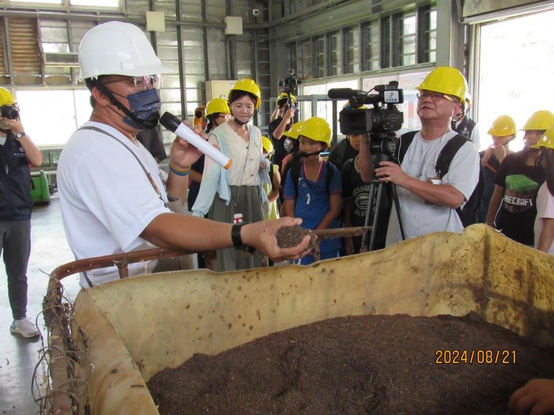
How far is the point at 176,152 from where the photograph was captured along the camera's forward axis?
176 centimetres

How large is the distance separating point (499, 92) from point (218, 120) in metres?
3.66

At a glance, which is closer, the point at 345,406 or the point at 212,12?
the point at 345,406

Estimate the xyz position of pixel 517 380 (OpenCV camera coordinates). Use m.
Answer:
(0.70, 0.51, 1.32)

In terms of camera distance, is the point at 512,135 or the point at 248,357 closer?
the point at 248,357

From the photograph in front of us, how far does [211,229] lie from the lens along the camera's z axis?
48.5 inches

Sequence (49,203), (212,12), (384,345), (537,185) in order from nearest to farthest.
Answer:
(384,345) → (537,185) → (49,203) → (212,12)

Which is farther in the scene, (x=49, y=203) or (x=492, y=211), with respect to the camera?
(x=49, y=203)

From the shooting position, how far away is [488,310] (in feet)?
5.57

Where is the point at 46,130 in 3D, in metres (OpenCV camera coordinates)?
(-4.99, -1.67, 9.77)

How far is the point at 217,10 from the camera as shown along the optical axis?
1106cm

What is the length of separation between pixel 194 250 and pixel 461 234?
102 centimetres

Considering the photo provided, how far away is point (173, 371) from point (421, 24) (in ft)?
24.3

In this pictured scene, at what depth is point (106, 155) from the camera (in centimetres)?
124

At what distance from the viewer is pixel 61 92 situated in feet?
31.9

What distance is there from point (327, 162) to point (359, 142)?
301 millimetres

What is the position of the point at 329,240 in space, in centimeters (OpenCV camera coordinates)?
(34, 21, 294)

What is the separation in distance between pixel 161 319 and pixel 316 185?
1947 millimetres

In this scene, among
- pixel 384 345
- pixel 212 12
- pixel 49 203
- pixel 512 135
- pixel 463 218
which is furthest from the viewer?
pixel 212 12

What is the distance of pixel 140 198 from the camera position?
4.05 ft

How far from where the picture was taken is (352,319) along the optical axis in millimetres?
1594

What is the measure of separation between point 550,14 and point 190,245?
524 centimetres

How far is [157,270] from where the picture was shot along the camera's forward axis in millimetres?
1603
